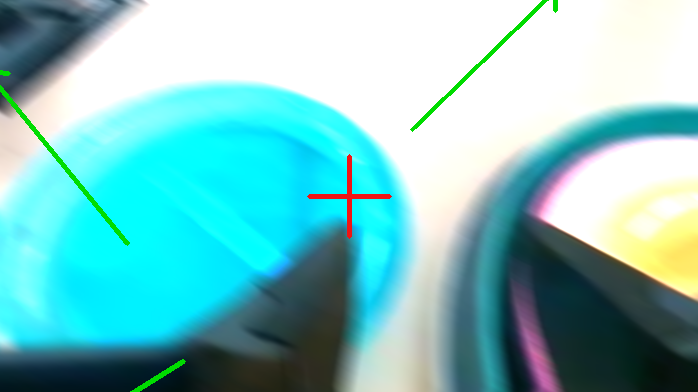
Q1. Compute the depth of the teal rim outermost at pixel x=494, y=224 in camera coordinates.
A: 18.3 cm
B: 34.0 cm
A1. A: 18.3 cm

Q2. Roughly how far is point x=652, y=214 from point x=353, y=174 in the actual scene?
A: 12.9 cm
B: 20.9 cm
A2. A: 12.9 cm

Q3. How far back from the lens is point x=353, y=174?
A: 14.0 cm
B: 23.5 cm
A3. B: 23.5 cm

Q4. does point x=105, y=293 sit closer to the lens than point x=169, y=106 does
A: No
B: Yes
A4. B: Yes

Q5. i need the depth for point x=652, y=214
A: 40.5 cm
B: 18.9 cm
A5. B: 18.9 cm

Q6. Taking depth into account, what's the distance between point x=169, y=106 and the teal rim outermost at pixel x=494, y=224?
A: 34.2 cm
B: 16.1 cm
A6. B: 16.1 cm

